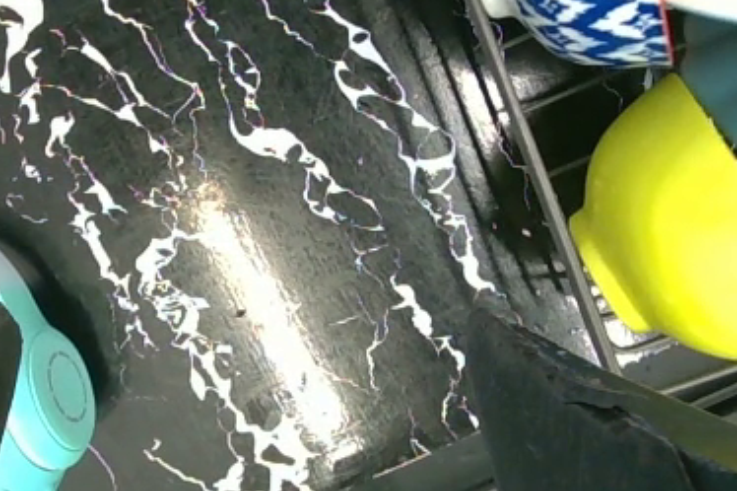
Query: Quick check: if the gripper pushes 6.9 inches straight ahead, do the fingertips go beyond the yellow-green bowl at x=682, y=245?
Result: Yes.
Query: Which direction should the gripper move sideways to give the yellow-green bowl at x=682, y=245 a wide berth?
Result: Left.
